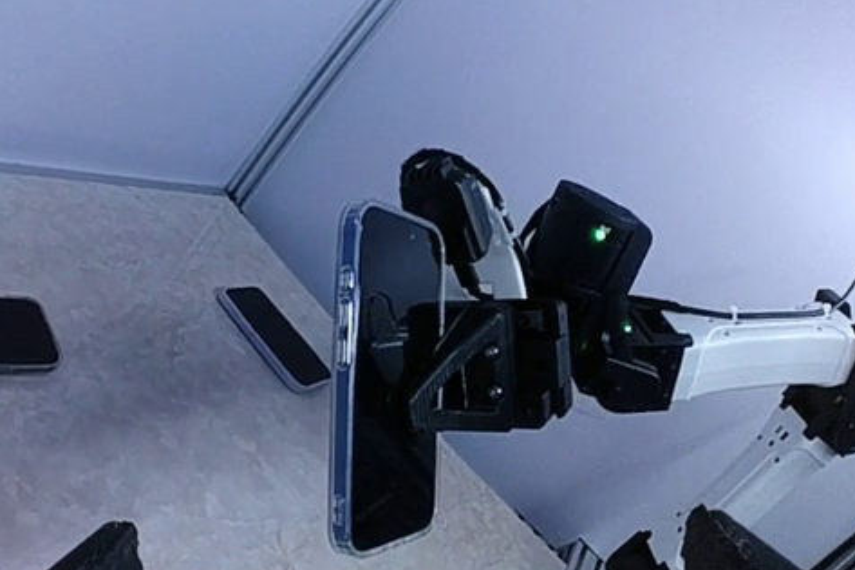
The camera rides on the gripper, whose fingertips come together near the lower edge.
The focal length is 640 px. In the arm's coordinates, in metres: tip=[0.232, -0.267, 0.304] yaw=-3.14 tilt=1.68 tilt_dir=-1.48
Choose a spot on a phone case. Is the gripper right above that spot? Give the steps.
Phone case: pixel (340, 288)
Where the gripper would land: below the picture
Offset right in the picture ≈ -0.010 m
Offset up in the picture ≈ 0.162 m
Picture right, in the arm's axes = (cos(yaw), sin(yaw)) = (cos(-3.14), sin(-3.14)) = (-1.000, -0.002)
Picture up, in the arm's axes = (-sin(yaw), cos(yaw)) = (0.002, -1.000)
Move = offset right · picture right + offset up · picture up = -0.010 · (-1.000, -0.002) + 0.162 · (0.002, -1.000) = (0.010, -0.162) m
Target = tip + move = (0.232, -0.267) + (0.010, -0.162) = (0.242, -0.429) m
Distance to move = √(0.010² + (-0.162)²) = 0.162 m
Lined up (within 0.02 m)? 0.162 ≥ 0.02, so no
